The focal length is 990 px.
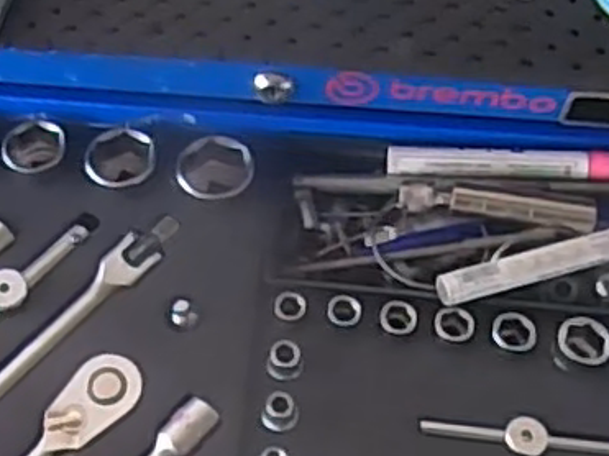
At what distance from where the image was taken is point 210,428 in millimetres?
465

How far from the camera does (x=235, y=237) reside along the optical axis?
1.706ft

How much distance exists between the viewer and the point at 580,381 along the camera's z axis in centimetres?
48.3

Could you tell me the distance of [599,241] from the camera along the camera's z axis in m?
0.50

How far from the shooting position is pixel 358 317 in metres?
0.49

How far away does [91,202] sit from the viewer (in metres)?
0.52

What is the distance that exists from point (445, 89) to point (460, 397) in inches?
5.81

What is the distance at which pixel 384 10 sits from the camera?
0.49m

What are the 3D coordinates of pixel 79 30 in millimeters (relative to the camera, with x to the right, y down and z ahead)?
(-113, -100, 484)

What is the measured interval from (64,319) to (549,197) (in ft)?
0.82

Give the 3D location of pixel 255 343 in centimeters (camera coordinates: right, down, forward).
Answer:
(-2.5, 5.6, 48.8)

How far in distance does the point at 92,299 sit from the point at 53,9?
0.492ft

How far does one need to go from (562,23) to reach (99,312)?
0.27 m

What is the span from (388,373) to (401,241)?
71 millimetres

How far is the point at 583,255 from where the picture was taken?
49.7 cm

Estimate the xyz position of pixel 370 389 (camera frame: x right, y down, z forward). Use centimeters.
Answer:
(3.0, 7.6, 48.0)

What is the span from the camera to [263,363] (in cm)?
48.3

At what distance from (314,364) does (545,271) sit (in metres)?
0.12
